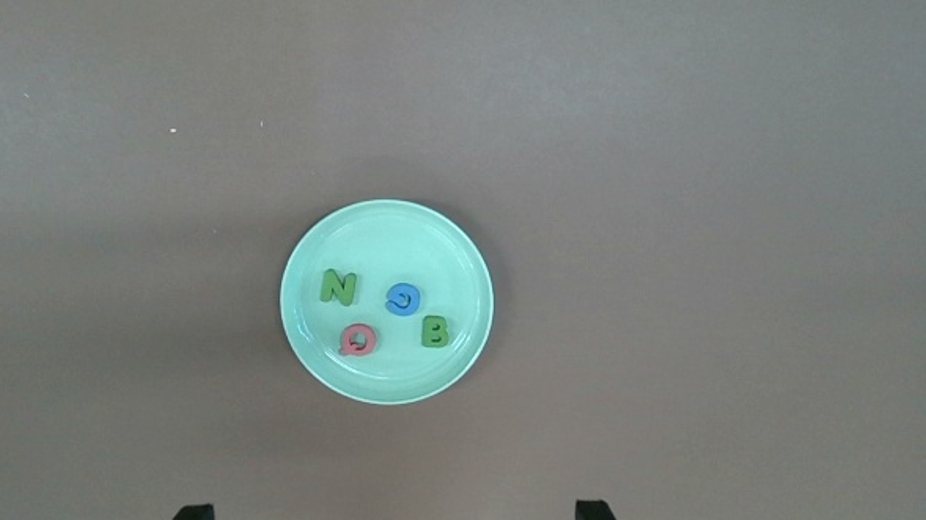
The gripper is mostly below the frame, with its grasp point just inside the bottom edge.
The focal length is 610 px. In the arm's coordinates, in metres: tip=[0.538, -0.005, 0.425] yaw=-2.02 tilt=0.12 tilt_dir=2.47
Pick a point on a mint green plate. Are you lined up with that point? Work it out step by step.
Mint green plate: pixel (423, 336)
Spot straight below the gripper: (431, 252)
Offset right in the picture ≈ -0.008 m
Offset up in the picture ≈ -0.082 m
Picture right, in the arm's axes = (cos(yaw), sin(yaw)) = (cos(-2.02), sin(-2.02)) = (-0.434, -0.901)
Picture up, in the arm's axes = (-sin(yaw), cos(yaw)) = (0.901, -0.434)
Move = offset right * picture right + offset up * picture up = -0.008 * (-0.434, -0.901) + (-0.082) * (0.901, -0.434) = (-0.070, 0.043) m
New position = tip + move = (0.538, -0.005) + (-0.070, 0.043) = (0.468, 0.038) m
Length of the move = sqrt((-0.070)^2 + 0.043^2) = 0.082 m
Lined up (within 0.02 m)? 0.082 >= 0.02, so no
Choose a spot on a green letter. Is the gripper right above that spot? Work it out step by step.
Green letter: pixel (332, 288)
Spot straight below the gripper: (431, 252)
Offset right in the picture ≈ -0.094 m
Offset up in the picture ≈ -0.032 m
Picture right, in the arm's axes = (cos(yaw), sin(yaw)) = (cos(-2.02), sin(-2.02)) = (-0.434, -0.901)
Picture up, in the arm's axes = (-sin(yaw), cos(yaw)) = (0.901, -0.434)
Move = offset right * picture right + offset up * picture up = -0.094 * (-0.434, -0.901) + (-0.032) * (0.901, -0.434) = (0.012, 0.099) m
New position = tip + move = (0.538, -0.005) + (0.012, 0.099) = (0.550, 0.094) m
Length of the move = sqrt(0.012^2 + 0.099^2) = 0.100 m
Lined up (within 0.02 m)? 0.100 >= 0.02, so no
